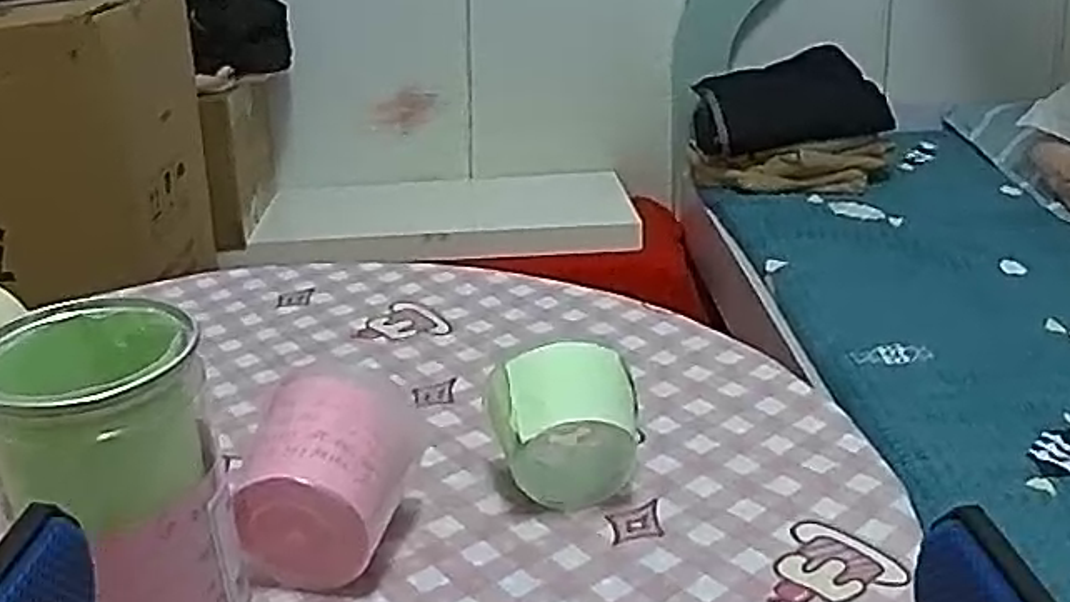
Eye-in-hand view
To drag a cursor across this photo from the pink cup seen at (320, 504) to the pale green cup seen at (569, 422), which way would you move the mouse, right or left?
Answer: right
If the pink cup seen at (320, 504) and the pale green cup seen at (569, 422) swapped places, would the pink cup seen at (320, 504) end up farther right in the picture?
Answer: yes
